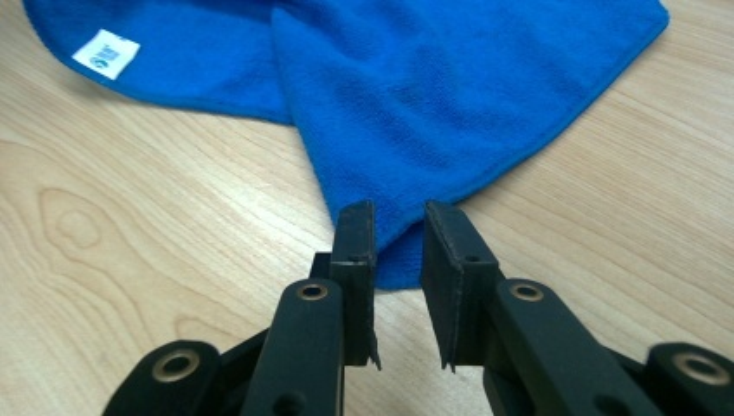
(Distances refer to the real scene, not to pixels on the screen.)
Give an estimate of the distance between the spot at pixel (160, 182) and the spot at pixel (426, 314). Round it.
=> around 13 cm
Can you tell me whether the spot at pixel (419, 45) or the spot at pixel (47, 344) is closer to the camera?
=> the spot at pixel (47, 344)
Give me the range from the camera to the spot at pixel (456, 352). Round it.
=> around 8 cm
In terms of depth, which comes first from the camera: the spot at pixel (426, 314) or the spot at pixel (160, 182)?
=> the spot at pixel (426, 314)
